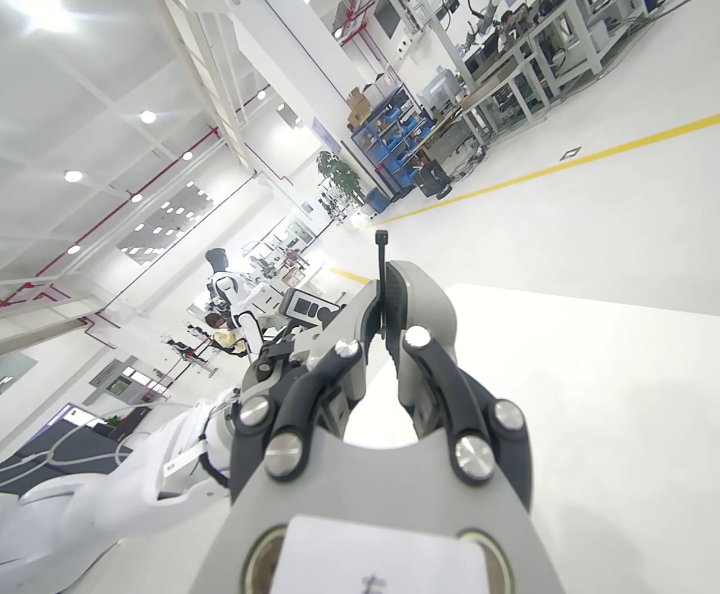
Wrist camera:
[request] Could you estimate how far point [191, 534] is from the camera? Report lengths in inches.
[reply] Roughly 76.3in from the viewpoint.
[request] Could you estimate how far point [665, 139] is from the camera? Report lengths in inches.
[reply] Roughly 56.2in from the viewpoint.
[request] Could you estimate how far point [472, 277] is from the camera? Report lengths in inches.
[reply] Roughly 70.6in from the viewpoint.
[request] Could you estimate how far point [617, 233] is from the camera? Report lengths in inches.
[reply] Roughly 48.2in from the viewpoint.
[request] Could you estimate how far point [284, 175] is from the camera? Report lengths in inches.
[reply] Roughly 286.8in from the viewpoint.
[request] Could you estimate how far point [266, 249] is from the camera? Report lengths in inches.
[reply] Roughly 277.6in from the viewpoint.
